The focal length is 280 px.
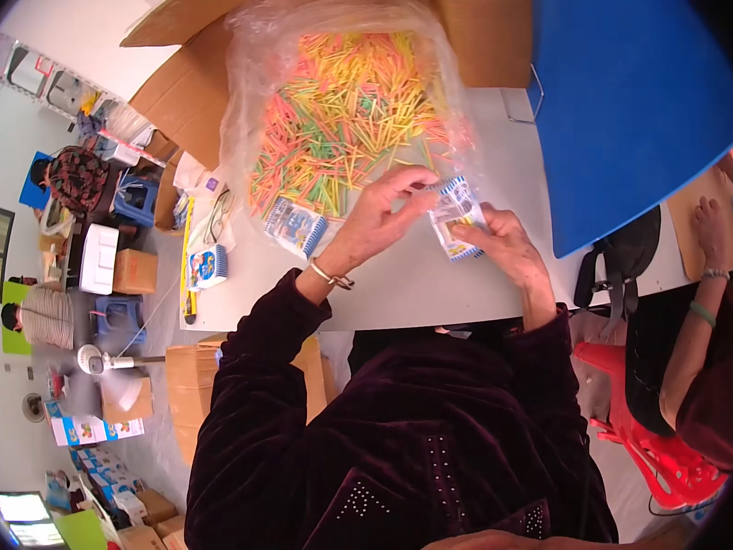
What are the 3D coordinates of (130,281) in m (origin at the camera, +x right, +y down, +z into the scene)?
(-1.529, 0.046, 1.352)

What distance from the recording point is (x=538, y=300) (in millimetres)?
283

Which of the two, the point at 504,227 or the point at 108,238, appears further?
the point at 108,238

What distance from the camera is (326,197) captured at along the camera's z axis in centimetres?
44.3

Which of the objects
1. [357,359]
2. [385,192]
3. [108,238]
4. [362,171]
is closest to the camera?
[385,192]

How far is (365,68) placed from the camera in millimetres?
419

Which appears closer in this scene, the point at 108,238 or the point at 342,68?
the point at 342,68

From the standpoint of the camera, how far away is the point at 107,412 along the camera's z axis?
110.2 centimetres

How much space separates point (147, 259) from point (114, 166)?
2.481ft

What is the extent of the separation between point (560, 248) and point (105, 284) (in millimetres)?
2126

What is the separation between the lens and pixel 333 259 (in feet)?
0.913

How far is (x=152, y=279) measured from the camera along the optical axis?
5.037 feet

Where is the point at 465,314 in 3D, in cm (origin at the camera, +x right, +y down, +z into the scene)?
(15.9, 6.4, 42.9)

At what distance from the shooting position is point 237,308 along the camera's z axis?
0.484 meters

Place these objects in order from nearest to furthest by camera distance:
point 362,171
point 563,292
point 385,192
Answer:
point 385,192
point 563,292
point 362,171

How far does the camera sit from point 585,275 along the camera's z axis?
30.6 centimetres

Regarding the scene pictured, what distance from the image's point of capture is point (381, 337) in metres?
0.560

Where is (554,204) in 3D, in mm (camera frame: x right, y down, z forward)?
(269, -100, 327)

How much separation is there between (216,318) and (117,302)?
170.5cm

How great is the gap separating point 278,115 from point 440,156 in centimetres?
30.7

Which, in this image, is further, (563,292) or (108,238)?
(108,238)

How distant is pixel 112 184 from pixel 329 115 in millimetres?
1922

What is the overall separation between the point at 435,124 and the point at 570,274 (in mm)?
317
